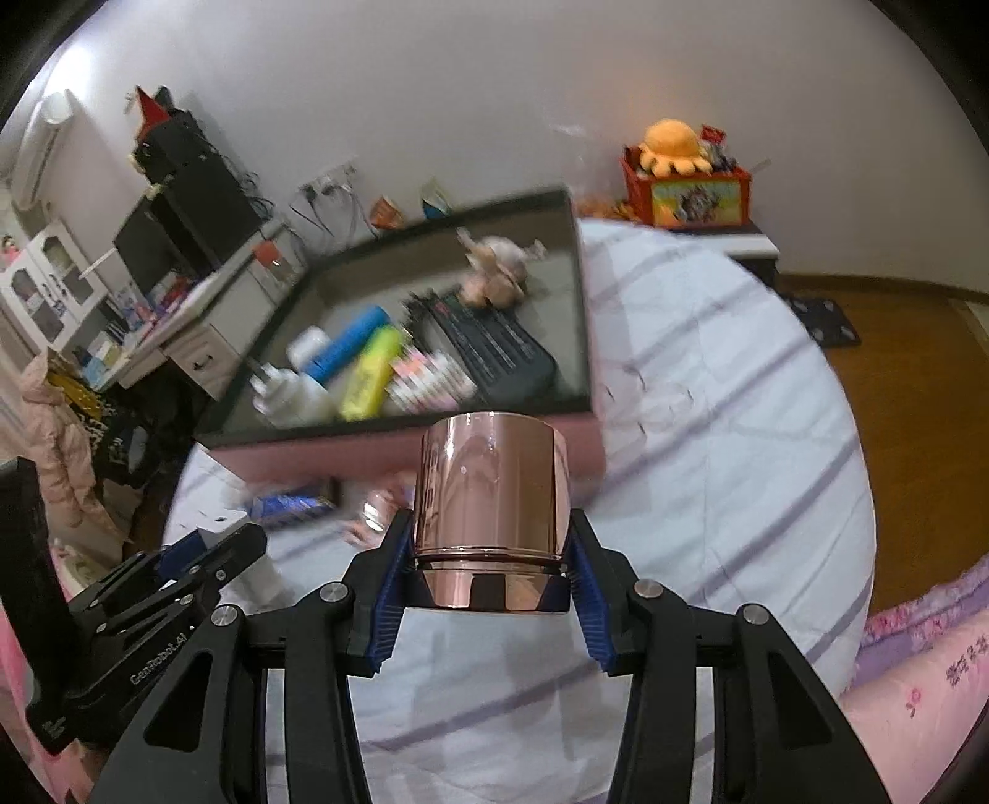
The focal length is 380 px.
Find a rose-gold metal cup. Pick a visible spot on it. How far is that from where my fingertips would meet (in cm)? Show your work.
Where the fingertips would meet: pixel (490, 529), depth ≈ 12.9 cm
Rose-gold metal cup: pixel (492, 495), depth ≈ 9.9 cm
Ahead = object depth − fingertip depth = 9.9 − 12.9 = -3.0 cm
Right of the fingertips ≈ 0.0 cm
Down from the fingertips ≈ -1.8 cm
Distance = √(ahead² + right² + down²) = √((-3.0)² + 0.0² + (-1.8)²) = 3.5 cm
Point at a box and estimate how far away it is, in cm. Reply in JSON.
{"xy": [674, 202], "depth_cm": 75.5}
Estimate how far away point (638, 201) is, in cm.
81.8
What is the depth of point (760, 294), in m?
0.209
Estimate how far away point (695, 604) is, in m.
0.128
